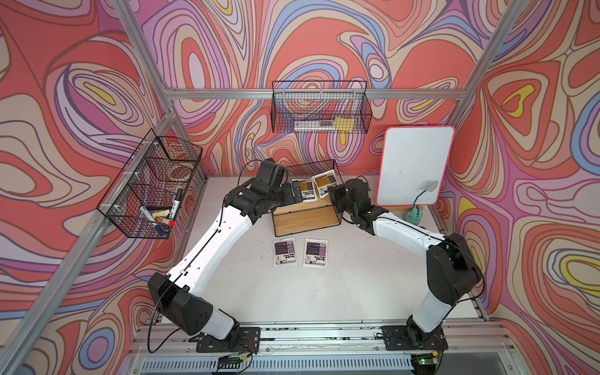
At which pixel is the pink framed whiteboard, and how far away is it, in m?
(408, 164), 0.963 m
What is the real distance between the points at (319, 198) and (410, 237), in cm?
41.0
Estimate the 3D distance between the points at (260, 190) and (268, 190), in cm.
2.1
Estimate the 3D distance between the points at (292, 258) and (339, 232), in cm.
24.3
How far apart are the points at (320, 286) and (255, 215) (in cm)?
49.2
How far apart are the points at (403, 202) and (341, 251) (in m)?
0.368
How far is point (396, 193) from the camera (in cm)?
101.6
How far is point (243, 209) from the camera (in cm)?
48.7
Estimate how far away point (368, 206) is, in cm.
70.7
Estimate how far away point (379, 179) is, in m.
0.988
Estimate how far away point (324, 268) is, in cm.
90.3
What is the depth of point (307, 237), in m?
0.982
